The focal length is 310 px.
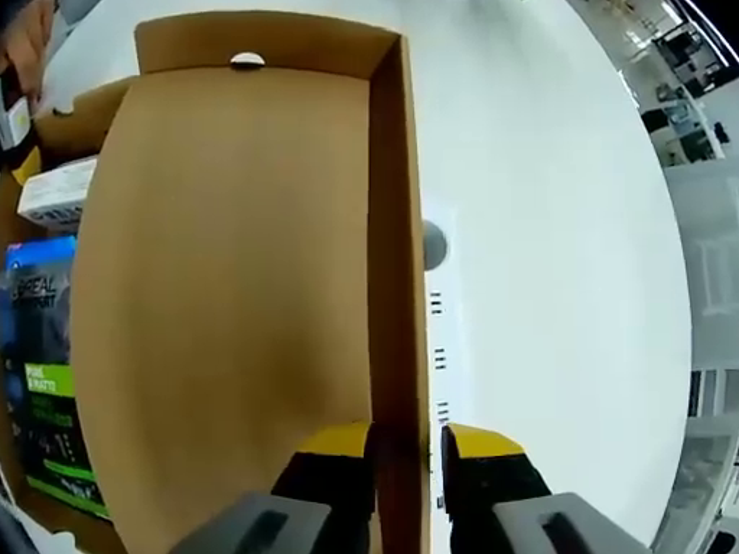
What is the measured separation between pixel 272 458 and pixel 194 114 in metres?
0.174

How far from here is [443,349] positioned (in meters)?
0.216

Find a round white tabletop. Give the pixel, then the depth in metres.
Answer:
[549,254], 0.254 metres

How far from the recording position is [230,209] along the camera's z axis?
12.6 centimetres

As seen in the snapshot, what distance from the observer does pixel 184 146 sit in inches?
4.85

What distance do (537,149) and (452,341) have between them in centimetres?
23.4

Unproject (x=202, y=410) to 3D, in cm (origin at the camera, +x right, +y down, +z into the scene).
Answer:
(-7.5, 5.7, 11.0)

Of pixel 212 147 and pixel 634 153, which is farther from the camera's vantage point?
pixel 634 153

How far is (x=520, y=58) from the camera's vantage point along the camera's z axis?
31.4cm

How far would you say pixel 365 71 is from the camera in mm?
149

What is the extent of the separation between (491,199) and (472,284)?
0.269 feet

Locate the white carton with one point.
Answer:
(58, 194)

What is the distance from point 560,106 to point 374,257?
389 millimetres

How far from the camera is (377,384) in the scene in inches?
4.88

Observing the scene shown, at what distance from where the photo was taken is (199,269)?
119mm

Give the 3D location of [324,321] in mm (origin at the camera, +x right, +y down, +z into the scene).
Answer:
(-20, 19, 129)

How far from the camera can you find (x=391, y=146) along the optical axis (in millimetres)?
126

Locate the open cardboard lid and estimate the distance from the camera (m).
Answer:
(240,283), 0.123 m

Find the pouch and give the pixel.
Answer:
(39,377)

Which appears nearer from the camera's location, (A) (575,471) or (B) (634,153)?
(A) (575,471)
